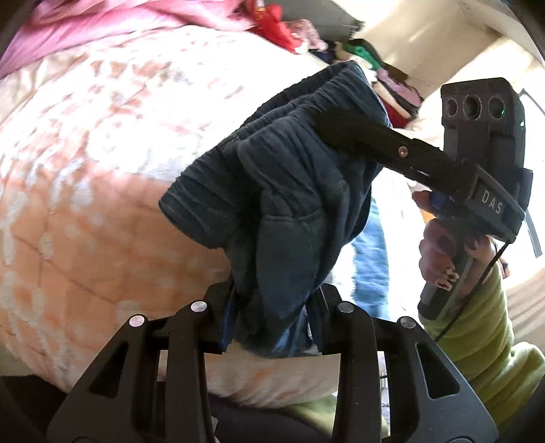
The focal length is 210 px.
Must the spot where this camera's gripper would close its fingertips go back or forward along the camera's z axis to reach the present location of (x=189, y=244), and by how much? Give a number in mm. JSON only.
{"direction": "forward", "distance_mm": 22}

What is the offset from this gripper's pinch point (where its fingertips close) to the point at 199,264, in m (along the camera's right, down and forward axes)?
(-0.055, 0.001, 0.020)

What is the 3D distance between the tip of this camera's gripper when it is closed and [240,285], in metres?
0.042

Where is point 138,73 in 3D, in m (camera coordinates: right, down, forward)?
(-0.180, -0.194, 0.189)

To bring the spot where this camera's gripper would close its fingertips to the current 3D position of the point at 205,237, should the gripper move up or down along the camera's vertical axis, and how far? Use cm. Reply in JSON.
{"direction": "up", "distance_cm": 2.6}

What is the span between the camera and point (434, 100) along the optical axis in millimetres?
1295

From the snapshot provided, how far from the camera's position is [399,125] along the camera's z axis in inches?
62.27

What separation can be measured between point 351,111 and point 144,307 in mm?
165

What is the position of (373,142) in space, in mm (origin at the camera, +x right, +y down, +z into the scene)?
(42, -31, 76)

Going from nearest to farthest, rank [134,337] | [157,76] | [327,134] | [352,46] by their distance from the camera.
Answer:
1. [134,337]
2. [327,134]
3. [157,76]
4. [352,46]

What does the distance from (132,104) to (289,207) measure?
0.226m

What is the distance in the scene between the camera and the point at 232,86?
28.4cm

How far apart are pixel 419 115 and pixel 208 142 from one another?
2102 millimetres

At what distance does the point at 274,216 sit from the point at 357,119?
0.181 feet

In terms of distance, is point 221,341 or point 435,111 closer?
point 221,341

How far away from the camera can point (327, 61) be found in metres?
1.359

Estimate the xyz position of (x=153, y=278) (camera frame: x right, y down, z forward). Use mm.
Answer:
(-83, 43, 126)

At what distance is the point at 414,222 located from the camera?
0.515 m

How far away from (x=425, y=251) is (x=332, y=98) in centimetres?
15.0

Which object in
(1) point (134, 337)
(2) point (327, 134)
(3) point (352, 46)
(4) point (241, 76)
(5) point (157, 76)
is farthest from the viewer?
(3) point (352, 46)

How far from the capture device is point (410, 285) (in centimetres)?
34.5

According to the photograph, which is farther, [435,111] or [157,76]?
[435,111]

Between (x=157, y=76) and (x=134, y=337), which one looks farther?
(x=157, y=76)

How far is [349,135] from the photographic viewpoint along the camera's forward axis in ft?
0.254

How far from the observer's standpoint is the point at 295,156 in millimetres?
78

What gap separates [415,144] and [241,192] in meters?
0.082

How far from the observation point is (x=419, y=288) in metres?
0.368
